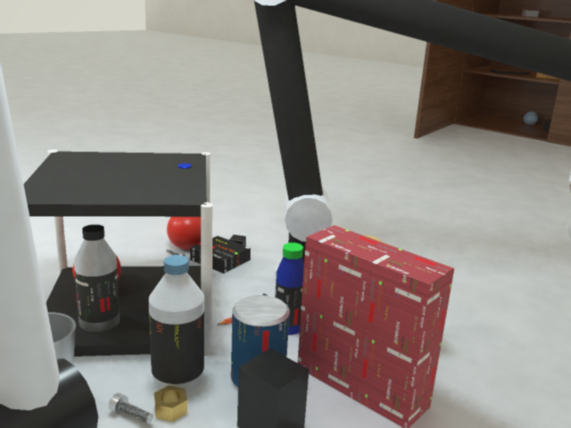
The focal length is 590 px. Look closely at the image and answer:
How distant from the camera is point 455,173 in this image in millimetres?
1770

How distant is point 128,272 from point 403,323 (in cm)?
53.8

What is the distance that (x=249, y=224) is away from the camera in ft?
4.297

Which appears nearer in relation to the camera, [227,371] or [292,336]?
[227,371]

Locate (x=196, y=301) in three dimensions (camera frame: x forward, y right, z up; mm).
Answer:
(733, -110, -109)

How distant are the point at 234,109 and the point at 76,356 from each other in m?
1.792

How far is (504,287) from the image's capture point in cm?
108.9

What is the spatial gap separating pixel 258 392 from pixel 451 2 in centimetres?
182.4

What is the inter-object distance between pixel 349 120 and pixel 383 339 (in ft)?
5.825

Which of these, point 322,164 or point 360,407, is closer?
point 360,407

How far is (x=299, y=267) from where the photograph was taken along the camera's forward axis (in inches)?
34.26

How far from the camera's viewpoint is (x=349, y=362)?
75.6 cm

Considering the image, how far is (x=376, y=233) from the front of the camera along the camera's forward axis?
4.268ft

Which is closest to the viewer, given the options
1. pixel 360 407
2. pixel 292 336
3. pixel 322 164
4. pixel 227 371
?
pixel 360 407

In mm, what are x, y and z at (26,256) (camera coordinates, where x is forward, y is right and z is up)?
(452, -199, -33)

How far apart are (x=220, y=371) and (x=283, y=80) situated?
0.437 meters

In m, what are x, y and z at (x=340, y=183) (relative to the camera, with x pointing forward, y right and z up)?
(1.621, 0.151, 0.085)

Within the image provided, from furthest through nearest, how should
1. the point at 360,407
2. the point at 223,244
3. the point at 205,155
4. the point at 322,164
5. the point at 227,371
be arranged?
the point at 322,164
the point at 223,244
the point at 205,155
the point at 227,371
the point at 360,407

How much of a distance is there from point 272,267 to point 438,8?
0.535 m

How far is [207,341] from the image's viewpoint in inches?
32.80

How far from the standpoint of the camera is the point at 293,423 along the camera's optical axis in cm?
69.0

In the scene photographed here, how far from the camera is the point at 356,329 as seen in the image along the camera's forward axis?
0.734 meters

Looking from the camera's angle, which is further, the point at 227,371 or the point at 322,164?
the point at 322,164
